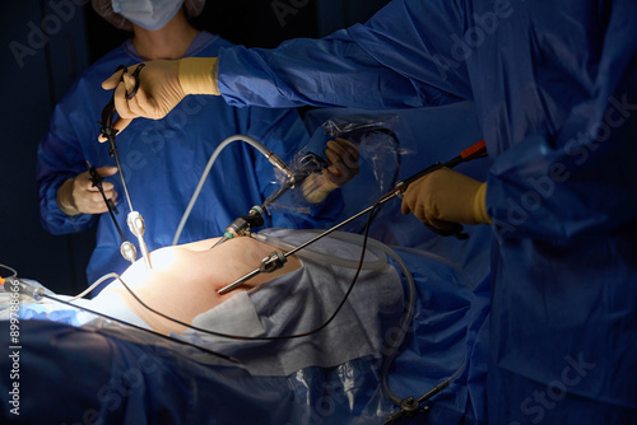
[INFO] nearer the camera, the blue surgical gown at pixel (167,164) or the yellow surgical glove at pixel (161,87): The yellow surgical glove
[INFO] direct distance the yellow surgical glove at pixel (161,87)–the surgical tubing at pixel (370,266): 0.4 m
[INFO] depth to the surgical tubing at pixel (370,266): 1.2 m
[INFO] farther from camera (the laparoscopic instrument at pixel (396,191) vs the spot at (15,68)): The spot at (15,68)
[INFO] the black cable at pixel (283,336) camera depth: 1.1 m
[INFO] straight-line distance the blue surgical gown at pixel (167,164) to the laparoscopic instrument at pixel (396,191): 0.6 m
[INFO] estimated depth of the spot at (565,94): 1.0 m
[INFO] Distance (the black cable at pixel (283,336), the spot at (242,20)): 0.8 m
